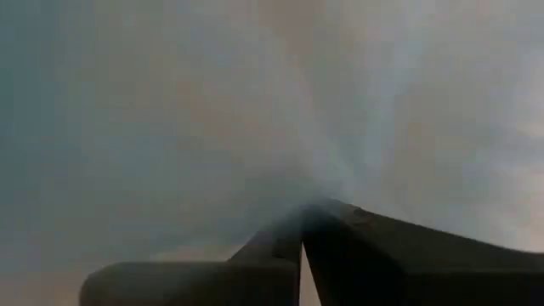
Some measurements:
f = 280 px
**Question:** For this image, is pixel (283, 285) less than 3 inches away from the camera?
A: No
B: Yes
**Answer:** B

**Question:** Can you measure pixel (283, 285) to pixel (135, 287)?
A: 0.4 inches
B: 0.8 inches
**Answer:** B

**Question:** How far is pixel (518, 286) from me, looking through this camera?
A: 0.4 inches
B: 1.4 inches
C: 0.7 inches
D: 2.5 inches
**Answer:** B

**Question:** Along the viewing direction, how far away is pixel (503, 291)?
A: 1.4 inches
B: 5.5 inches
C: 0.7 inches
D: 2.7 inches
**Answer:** A

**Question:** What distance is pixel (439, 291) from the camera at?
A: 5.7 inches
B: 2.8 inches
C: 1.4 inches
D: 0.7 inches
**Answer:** C

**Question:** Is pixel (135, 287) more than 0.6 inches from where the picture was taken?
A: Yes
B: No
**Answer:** A

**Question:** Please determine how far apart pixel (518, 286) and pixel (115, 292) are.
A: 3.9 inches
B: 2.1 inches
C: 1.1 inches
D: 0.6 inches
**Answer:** B

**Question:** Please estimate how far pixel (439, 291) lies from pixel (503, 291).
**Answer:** 0.3 inches

